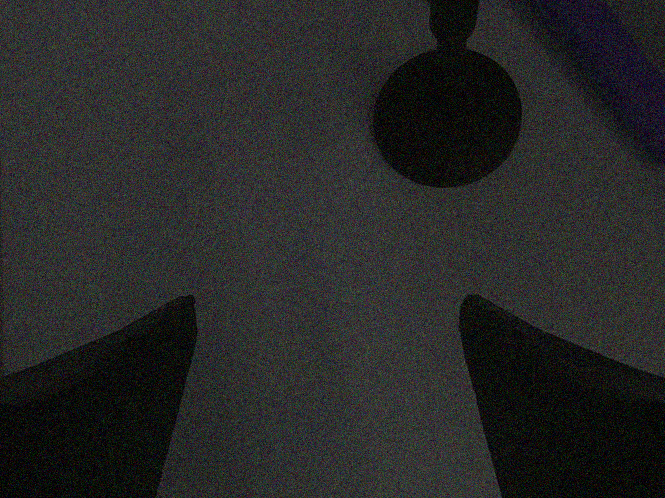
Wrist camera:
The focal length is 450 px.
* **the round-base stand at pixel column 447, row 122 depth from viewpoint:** 32.6 cm
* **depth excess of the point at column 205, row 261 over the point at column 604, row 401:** 29.4 cm
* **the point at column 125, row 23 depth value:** 43.1 cm
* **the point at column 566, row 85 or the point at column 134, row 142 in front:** the point at column 566, row 85
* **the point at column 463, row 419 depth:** 30.2 cm
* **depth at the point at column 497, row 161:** 32.1 cm
